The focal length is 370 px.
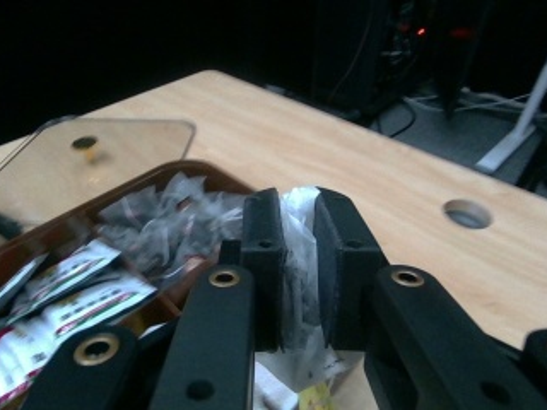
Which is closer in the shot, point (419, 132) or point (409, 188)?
point (409, 188)

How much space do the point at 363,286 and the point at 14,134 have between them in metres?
0.99

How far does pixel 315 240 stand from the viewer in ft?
0.32

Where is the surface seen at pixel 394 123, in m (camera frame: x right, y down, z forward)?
(0.590, -0.399, 1.848)

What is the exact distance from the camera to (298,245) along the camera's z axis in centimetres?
9.6

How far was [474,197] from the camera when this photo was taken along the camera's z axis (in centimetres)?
44.0

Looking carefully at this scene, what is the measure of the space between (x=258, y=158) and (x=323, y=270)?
42.3 cm

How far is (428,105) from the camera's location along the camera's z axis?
1992 millimetres

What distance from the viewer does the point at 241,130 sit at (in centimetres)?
55.9

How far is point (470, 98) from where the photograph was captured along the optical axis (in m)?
1.97

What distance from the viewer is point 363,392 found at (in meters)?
0.27

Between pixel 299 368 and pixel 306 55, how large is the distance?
1692mm

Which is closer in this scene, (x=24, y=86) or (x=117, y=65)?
(x=24, y=86)

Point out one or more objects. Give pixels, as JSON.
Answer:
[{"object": "clear tea sachet", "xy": [298, 257]}]

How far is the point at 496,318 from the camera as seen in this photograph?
0.32 meters

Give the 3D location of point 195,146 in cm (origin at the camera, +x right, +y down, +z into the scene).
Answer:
(-11.1, -8.4, 52.5)

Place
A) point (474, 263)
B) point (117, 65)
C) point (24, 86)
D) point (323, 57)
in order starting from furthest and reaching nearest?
point (323, 57), point (117, 65), point (24, 86), point (474, 263)

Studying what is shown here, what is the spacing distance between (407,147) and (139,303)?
16.23 inches
